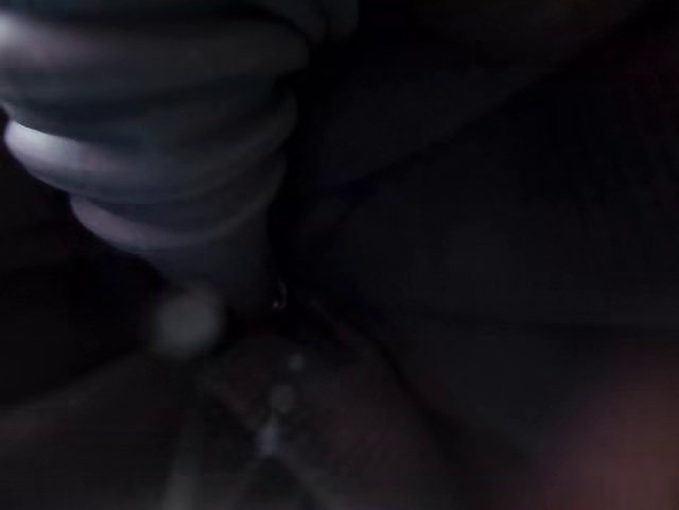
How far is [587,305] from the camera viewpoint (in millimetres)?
63

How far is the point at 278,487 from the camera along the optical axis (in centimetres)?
7.1

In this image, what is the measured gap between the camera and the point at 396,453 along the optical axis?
74 mm

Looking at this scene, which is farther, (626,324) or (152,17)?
(626,324)

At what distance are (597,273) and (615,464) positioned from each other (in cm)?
3.5

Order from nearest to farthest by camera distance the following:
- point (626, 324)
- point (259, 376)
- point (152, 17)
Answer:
point (152, 17)
point (626, 324)
point (259, 376)

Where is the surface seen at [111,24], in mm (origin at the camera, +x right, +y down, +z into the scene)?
(-24, -28, 38)

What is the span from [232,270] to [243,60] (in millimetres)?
41

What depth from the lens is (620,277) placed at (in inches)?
2.37

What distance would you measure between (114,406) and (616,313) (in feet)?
0.35

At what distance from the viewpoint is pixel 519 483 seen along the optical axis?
0.225 feet

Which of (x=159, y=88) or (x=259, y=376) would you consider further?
(x=259, y=376)

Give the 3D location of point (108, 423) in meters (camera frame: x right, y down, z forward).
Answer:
(-0.049, 0.035, 0.076)

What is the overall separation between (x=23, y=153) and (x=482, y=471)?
104mm

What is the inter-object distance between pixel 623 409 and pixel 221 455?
81 millimetres

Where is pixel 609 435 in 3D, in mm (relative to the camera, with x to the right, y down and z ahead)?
(53, 31, 62)

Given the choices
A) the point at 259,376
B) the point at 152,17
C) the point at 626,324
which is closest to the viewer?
the point at 152,17

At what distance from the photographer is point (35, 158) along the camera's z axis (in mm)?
50

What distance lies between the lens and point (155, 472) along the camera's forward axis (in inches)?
2.82

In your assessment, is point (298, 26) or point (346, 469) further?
point (346, 469)

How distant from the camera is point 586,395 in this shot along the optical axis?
0.213 ft

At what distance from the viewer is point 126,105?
4.4 cm
